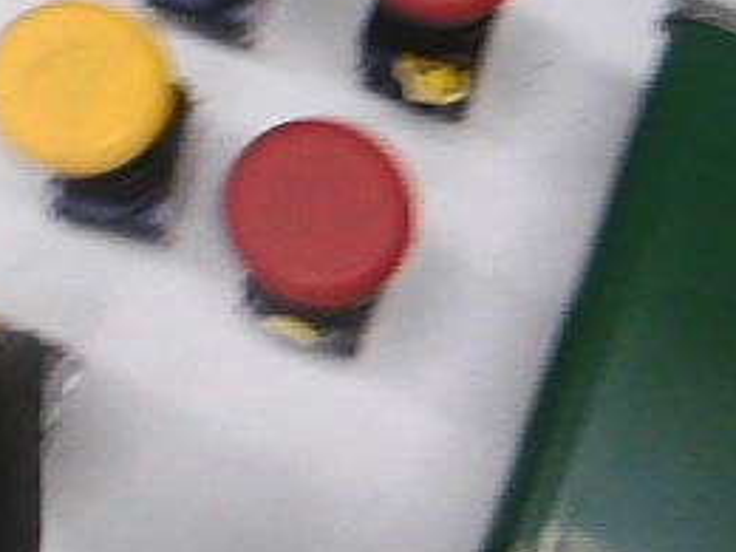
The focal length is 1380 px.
Give an estimate of the distance between pixel (485, 7) and pixel (140, 440). (Unit: cm)
=> 13.2
Which one is more in the foreground, pixel (573, 502) or pixel (499, 476)?
=> pixel (573, 502)
In this picture, how far from the camera is pixel (292, 474)? (Unit: cm)
=> 33.3
I want to know how far pixel (499, 476) is from pixel (406, 9). (Unit: cm)
=> 11.4
whats closer to the camera pixel (406, 9) or pixel (140, 440)
=> pixel (406, 9)
Does the gap between the lens and pixel (576, 547) exceed 10 centimetres? (yes/no)
=> yes
Find the depth of pixel (485, 7). (Unit: cm)
=> 28.3
Find the distance between pixel (573, 502) and pixel (576, 547). (Unit: cm)
=> 0.8
